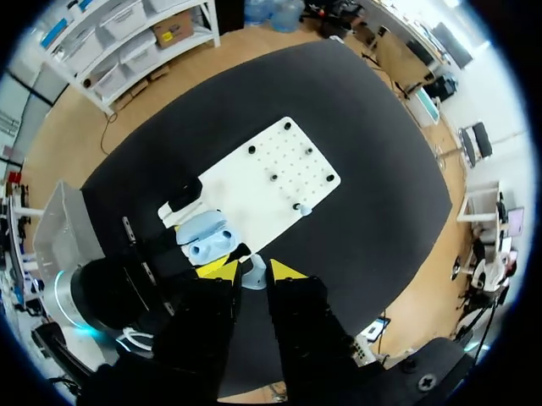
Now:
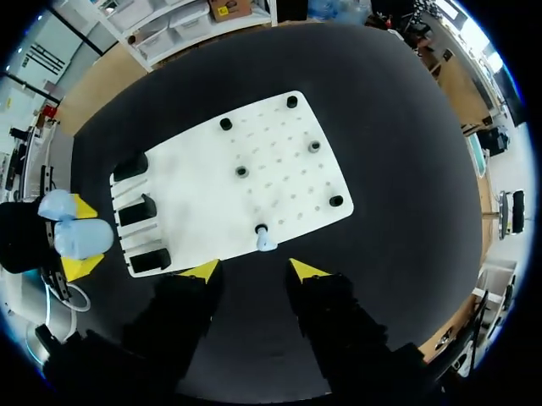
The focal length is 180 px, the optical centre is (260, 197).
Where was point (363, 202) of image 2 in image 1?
[345, 174]
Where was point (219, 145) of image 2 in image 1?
[251, 164]
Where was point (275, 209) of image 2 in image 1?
[299, 193]
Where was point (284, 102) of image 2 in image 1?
[282, 127]
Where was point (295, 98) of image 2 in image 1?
[289, 123]
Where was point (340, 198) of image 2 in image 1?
[332, 175]
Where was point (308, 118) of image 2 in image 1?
[299, 134]
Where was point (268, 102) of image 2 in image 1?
[272, 129]
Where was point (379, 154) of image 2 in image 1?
[345, 142]
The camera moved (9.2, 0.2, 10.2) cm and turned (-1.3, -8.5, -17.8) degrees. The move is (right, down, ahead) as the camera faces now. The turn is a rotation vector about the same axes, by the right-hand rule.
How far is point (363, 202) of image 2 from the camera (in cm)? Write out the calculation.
In image 1: (345, 174)
Lens distortion: too large to triangulate
Depth by eye ≈ 17.8 cm
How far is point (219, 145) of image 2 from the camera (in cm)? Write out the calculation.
In image 1: (251, 164)
Lens distortion: small
Corrected for the turn = (251, 164) rotated by (1.3, 8.5, 17.8) degrees = (289, 163)
Shift in x = 289 - 219 = 70 px
Pixels from centre = 289 - 260 = 29 px
Depth = (focal length × move right - pixels from centre × move ahead) / shift = (180 × 9.2 - 29 × 10.2) / 70 = (1656 - 295.8) / 70 = 1360.2 / 70 = 19.4 cm
